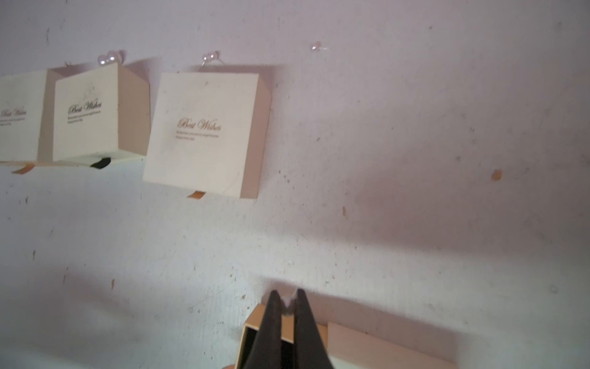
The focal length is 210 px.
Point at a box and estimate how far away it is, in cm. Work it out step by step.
Pixel: (207, 137)
Opposite edges: (199, 191), (217, 73)
Apparent size = √((217 − 199)² + (191 − 73)²) = 119 px
Real size ≈ 9.1 cm
Distance from the camera = focal length × real size / apparent size = 210 × 9.1 / 119 = 16.1 cm
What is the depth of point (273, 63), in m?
0.20
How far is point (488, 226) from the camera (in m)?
0.15
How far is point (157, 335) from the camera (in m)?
0.20
